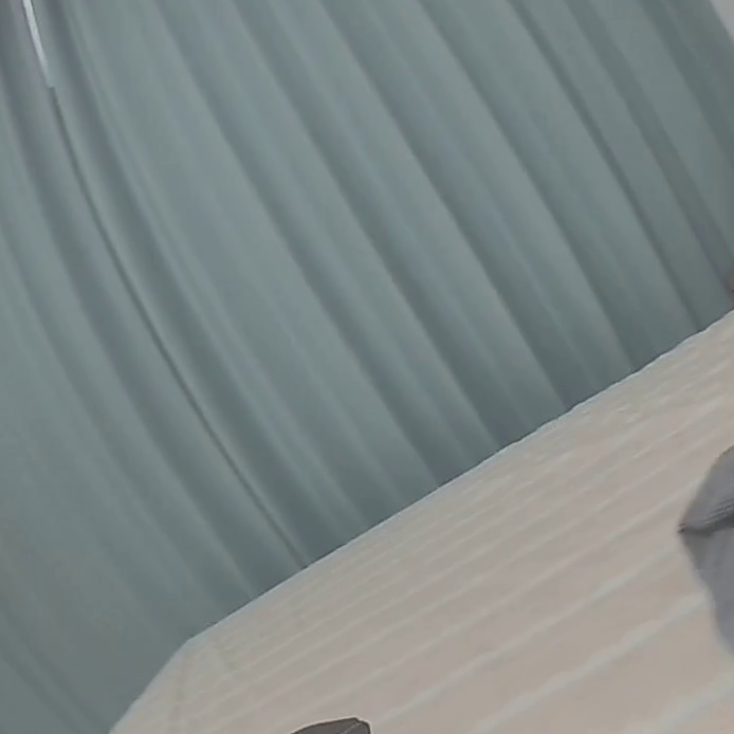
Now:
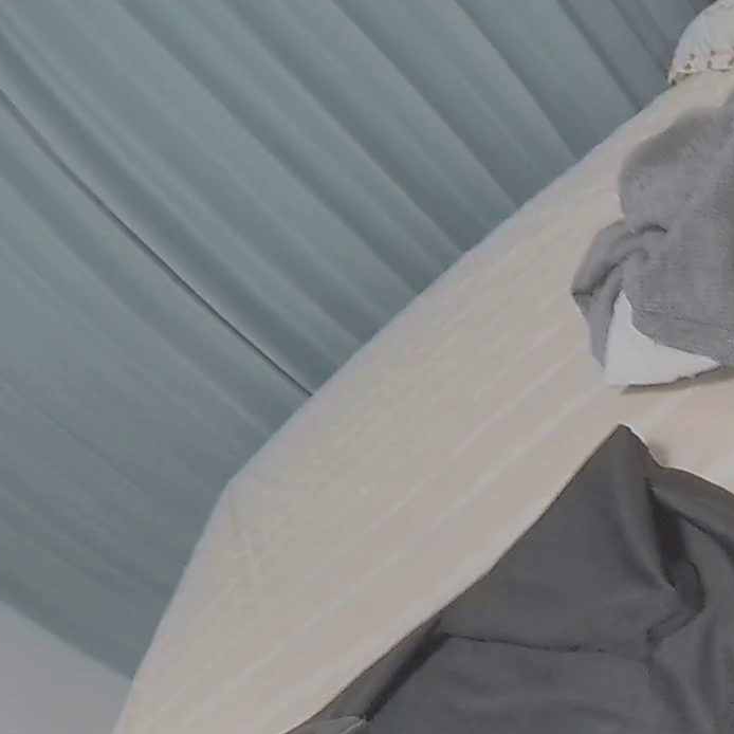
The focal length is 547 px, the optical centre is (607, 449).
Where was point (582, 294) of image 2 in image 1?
[694, 534]
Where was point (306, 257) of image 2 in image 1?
[332, 418]
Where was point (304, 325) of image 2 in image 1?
[313, 488]
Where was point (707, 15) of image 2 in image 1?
out of view
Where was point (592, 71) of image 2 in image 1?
[658, 282]
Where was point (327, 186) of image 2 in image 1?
[370, 350]
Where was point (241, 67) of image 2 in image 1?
[312, 208]
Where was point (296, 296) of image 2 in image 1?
[312, 457]
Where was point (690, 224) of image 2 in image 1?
out of view
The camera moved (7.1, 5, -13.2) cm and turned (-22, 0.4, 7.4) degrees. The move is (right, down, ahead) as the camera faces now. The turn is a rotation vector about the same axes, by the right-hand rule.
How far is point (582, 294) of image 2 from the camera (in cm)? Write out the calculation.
In image 1: (694, 534)
Lens distortion: small
Without the rotation = (694, 534) rotated by (22, -0.4, -7.4) degrees = (688, 310)
Shift in x = 688 - 582 = 106 px
Pixels from centre = 688 - 607 = 81 px
Depth = (focal length · move right - pixels from centre · move ahead) / shift = (547 · 7.1 - 81 · (-13.2)) / 106 = (3883.7 - (-1069.2)) / 106 = 4952.9 / 106 = 46.7 cm
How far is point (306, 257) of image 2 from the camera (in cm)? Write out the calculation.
In image 1: (332, 418)
Lens distortion: too large to triangulate
Depth by eye ≈ 127.3 cm
